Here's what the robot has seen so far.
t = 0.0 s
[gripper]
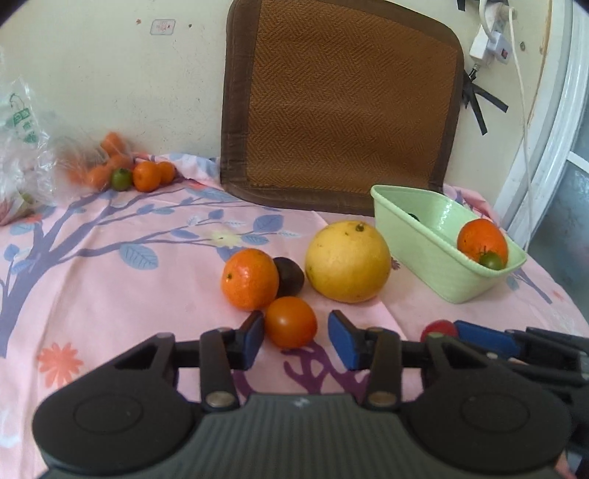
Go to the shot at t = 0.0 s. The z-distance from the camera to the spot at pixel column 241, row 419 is 5 cm.
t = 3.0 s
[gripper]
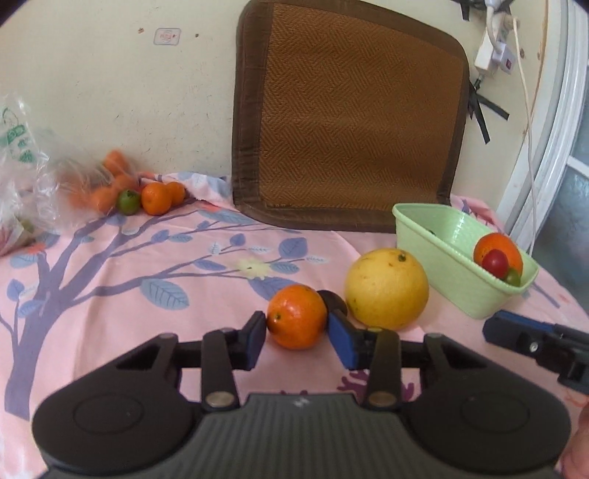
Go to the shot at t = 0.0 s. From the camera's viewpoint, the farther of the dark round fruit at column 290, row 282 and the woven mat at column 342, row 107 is the woven mat.
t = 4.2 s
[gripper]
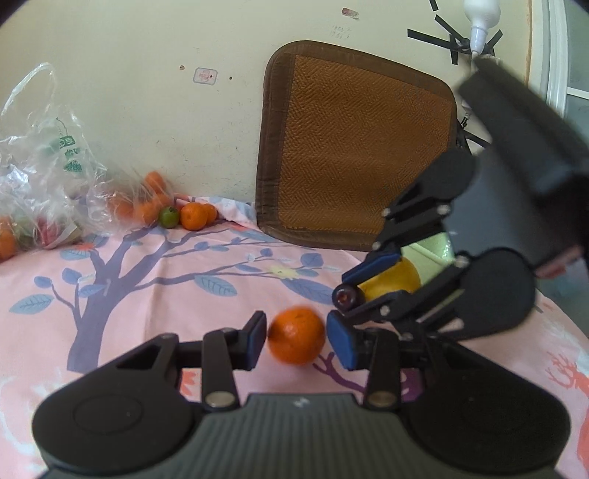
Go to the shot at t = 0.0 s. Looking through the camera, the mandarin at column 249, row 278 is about 16 cm away.
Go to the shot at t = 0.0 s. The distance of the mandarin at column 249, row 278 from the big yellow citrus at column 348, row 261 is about 7 cm.
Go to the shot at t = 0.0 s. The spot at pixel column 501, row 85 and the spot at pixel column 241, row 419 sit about 66 cm from each other.
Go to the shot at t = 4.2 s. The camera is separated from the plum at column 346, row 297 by 23 cm.
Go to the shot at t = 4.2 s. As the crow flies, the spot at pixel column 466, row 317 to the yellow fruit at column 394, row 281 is 11 cm.
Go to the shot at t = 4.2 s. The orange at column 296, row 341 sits 14 cm from the camera.
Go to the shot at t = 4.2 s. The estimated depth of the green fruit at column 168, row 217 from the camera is 33 cm.
